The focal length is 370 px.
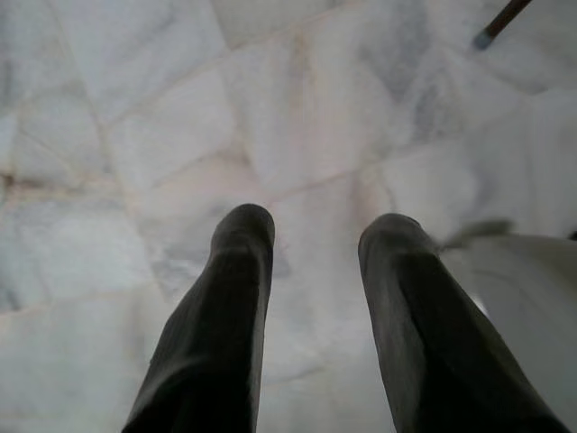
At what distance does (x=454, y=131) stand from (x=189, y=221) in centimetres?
49.3

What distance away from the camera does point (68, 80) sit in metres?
0.72

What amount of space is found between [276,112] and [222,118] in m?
0.10

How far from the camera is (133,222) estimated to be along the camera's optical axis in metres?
0.70

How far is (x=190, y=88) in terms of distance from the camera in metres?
0.67

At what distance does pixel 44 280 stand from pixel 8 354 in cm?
21.5

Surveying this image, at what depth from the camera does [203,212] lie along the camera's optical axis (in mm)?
678

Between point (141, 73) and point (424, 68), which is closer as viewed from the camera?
point (424, 68)

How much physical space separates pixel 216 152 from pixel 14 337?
63.6 cm

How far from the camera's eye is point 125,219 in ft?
2.32

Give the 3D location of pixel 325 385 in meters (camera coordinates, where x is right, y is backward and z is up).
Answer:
(0.061, -0.668, -0.306)

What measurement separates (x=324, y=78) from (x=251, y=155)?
18.6 centimetres

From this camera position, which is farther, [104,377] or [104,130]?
[104,377]

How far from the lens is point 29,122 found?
74.1 cm

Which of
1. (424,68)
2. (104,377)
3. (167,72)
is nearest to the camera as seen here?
(424,68)

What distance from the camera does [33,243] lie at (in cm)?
76.4

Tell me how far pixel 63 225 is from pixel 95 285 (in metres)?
0.14

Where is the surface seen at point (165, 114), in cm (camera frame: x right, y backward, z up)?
(-23.6, -68.2, 19.4)

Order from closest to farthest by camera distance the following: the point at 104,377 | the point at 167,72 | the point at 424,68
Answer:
the point at 424,68 → the point at 167,72 → the point at 104,377

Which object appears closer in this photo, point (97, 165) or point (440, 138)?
point (440, 138)

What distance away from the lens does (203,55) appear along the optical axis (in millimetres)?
666

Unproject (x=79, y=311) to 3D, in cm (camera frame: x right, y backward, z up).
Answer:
(-44.8, -77.0, -19.7)

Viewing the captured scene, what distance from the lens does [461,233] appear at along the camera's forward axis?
2.024 ft
